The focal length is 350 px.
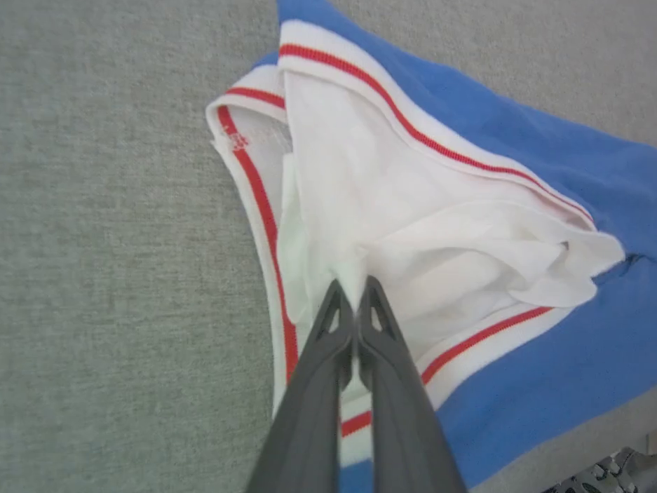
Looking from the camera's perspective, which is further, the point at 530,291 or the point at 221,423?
the point at 530,291

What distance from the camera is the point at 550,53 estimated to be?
208 millimetres

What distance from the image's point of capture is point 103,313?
11.4 centimetres

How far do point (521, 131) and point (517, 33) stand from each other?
8.6 cm

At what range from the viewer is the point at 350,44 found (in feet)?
0.413

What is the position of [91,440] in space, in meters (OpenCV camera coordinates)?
(-0.071, 0.058, 0.110)

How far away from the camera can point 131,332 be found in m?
0.115

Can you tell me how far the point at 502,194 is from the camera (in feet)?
0.494

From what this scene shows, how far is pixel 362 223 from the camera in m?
0.124

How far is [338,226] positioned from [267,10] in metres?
0.099

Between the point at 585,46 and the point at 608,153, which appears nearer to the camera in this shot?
the point at 608,153

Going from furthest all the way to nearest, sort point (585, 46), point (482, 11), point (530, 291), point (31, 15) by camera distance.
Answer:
point (585, 46)
point (482, 11)
point (530, 291)
point (31, 15)

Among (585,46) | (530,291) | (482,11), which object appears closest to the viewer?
(530,291)

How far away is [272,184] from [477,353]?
0.110 m

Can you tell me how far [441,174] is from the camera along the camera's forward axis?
142 millimetres

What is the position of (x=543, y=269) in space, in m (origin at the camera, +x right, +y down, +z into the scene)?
(0.094, 0.010, 0.143)

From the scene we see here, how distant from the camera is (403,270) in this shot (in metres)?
0.128

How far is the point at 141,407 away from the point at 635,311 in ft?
0.849

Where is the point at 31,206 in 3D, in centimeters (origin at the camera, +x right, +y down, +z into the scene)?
(-8.9, -1.2, 11.1)

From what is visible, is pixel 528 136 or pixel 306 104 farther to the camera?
pixel 528 136

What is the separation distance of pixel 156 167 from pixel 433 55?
0.457 ft

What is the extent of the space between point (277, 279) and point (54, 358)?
0.224 ft

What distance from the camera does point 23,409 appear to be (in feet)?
0.348
